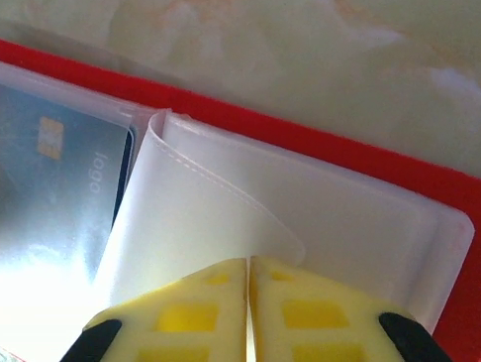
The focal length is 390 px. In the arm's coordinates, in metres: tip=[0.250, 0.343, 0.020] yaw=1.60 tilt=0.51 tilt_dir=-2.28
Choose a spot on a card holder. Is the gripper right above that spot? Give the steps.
Card holder: at (339, 154)
Spot straight below the gripper: (262, 260)
Gap right in the picture ≈ 0.020 m
Gap up in the picture ≈ 0.029 m
Picture right, in the arm's axes = (cos(yaw), sin(yaw)) = (cos(1.60), sin(1.60)) = (-0.029, 1.000)
Picture up, in the arm's axes = (-sin(yaw), cos(yaw)) = (-1.000, -0.029)
Move = gap right × picture right + gap up × picture up = 0.020 × (-0.029, 1.000) + 0.029 × (-1.000, -0.029) = (-0.030, 0.019) m
Goal = tip + move = (0.250, 0.343) + (-0.030, 0.019) = (0.220, 0.362) m
Distance to move = √((-0.030)² + 0.019²) = 0.036 m
Lined up (within 0.02 m)? 0.036 ≥ 0.02, so no
